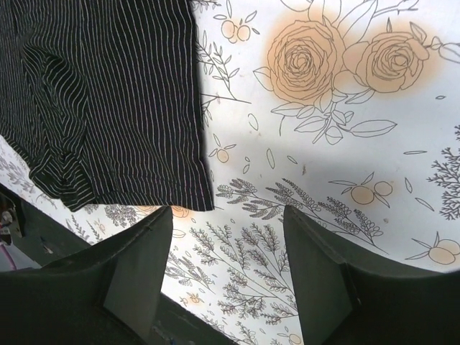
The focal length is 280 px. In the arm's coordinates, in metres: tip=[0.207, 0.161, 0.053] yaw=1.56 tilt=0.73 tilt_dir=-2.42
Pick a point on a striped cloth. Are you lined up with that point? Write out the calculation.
Striped cloth: at (101, 114)
Going straight down, the gripper lands at: (262, 186)
Offset right in the picture ≈ -0.143 m
Offset up in the picture ≈ 0.036 m
Picture right, in the arm's axes = (cos(yaw), sin(yaw)) = (cos(1.56), sin(1.56)) = (0.011, 1.000)
Picture up, in the arm's axes = (-sin(yaw), cos(yaw)) = (-1.000, 0.011)
Move = offset right × picture right + offset up × picture up = -0.143 × (0.011, 1.000) + 0.036 × (-1.000, 0.011) = (-0.038, -0.143) m
Goal = tip + move = (0.207, 0.161) + (-0.038, -0.143) = (0.169, 0.018) m
Distance to move = √((-0.038)² + (-0.143)²) = 0.148 m
Lined up (within 0.02 m)? 0.148 ≥ 0.02, so no
